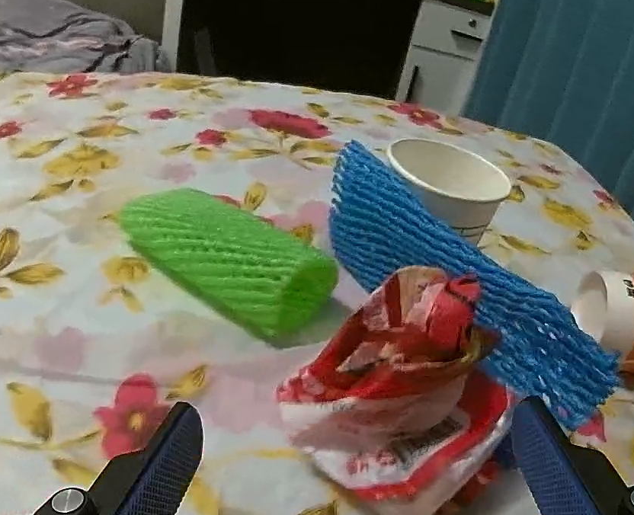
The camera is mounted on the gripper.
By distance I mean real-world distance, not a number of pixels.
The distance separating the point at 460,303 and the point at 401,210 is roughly 2.6 inches.
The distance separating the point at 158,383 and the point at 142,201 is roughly 4.6 inches.
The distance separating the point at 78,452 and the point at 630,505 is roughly 7.1 inches.
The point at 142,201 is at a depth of 10.2 inches.
